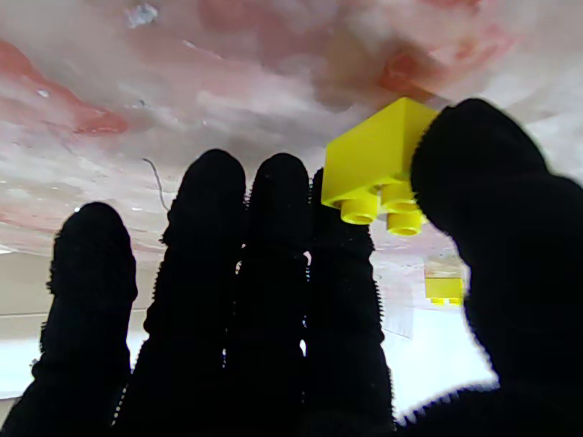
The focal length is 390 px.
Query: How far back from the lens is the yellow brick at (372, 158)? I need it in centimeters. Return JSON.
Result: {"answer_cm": 10.0}
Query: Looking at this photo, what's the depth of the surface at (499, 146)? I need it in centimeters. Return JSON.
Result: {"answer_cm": 7.2}
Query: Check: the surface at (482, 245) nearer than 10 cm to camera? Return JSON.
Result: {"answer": true}
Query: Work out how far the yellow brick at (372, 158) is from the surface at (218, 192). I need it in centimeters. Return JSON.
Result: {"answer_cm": 4.0}
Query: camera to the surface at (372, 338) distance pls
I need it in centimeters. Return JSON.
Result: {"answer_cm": 11.1}
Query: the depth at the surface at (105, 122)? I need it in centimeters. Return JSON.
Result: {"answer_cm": 13.0}
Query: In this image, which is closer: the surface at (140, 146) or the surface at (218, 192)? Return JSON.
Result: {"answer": "surface at (218, 192)"}
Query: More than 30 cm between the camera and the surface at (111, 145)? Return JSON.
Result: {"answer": false}
